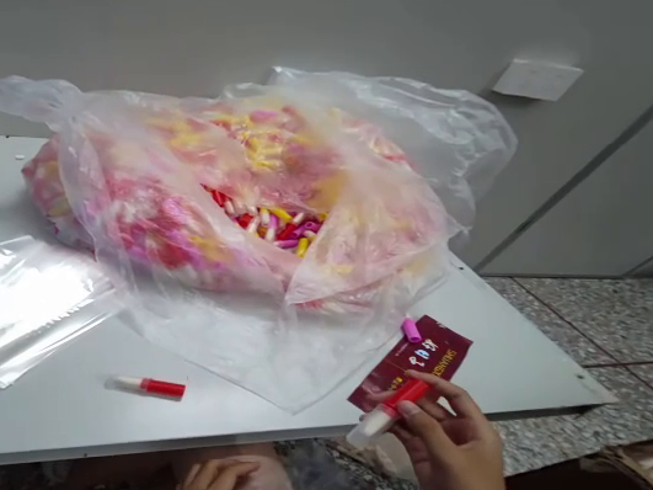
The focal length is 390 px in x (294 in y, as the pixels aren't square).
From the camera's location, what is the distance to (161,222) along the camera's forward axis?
0.458 meters

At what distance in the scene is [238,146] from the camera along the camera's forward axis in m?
0.701

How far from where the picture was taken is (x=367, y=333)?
1.630 feet

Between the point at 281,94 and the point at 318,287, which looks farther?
the point at 281,94

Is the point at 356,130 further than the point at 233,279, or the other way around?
the point at 356,130

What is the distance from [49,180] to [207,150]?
257 millimetres

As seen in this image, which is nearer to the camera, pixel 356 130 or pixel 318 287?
pixel 318 287

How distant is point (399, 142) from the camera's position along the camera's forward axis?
2.669 ft

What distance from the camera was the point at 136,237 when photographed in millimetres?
450

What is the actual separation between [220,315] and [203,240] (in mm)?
130

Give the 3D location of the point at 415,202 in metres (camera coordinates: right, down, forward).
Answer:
(0.116, -0.076, 0.611)

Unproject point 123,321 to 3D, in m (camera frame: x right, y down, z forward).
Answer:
(-0.239, 0.121, 0.414)

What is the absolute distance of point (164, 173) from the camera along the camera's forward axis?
1.725 feet

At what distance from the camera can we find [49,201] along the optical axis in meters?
0.497

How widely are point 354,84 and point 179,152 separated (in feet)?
1.393

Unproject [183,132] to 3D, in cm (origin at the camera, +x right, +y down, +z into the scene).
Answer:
(-24.3, -25.9, 64.9)

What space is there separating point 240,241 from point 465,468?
0.350 m

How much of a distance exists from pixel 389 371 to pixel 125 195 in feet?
1.457

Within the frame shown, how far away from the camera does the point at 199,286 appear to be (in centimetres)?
49.6

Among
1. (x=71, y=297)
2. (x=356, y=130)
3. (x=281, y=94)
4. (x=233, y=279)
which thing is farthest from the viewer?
(x=281, y=94)

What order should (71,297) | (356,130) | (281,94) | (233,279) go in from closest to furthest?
(71,297) → (233,279) → (356,130) → (281,94)

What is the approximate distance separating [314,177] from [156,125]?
0.296 metres

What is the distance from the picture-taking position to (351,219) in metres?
0.619
